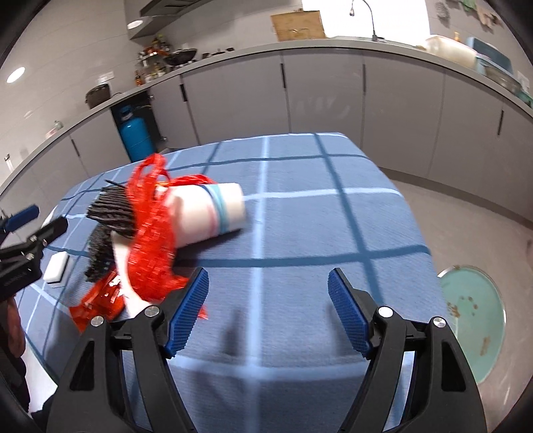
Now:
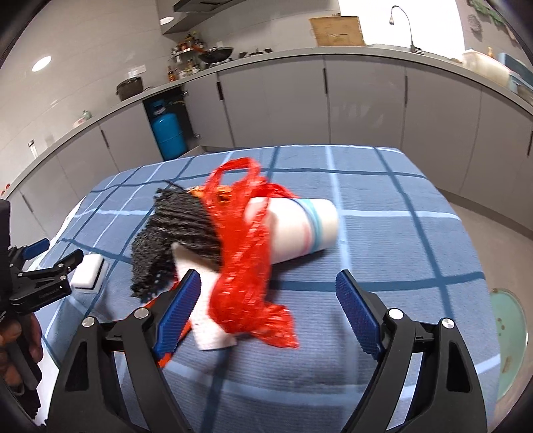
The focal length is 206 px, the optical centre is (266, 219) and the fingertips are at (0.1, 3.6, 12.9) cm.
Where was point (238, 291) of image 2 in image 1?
[141, 261]
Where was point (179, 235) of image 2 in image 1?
[107, 221]
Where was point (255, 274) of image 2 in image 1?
[157, 247]
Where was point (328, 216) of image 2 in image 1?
[232, 198]
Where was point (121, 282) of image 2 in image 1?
[81, 274]
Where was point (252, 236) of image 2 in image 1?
[153, 216]
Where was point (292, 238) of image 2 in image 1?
[199, 220]
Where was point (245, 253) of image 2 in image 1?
[147, 229]
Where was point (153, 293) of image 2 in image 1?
[103, 277]
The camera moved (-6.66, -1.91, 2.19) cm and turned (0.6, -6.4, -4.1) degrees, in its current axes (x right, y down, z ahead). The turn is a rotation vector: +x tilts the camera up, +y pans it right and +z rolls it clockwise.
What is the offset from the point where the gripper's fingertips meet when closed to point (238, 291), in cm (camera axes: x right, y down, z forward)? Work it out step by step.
In image 1: (141, 261)
Lens distortion: too large to triangulate
Estimated depth ≈ 12.9 cm
Right of the camera ≈ -1.9 cm
Down from the camera ≈ 4.8 cm
Offset = (right, down, depth) − fingertips = (-1.9, 4.8, 12.9) − (0.1, 3.6, 12.9) = (-2.0, 1.2, 0.0) cm
Between the fingers? maybe
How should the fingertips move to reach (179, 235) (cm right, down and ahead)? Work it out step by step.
In image 1: (107, 221)
Lens distortion: too large to triangulate
Estimated depth ≈ 15.2 cm
Right of the camera ≈ -6.9 cm
Down from the camera ≈ 1.3 cm
Offset = (right, down, depth) − fingertips = (-6.9, 1.3, 15.2) − (0.1, 3.6, 12.9) = (-7.0, -2.3, 2.3) cm
Between the fingers? no
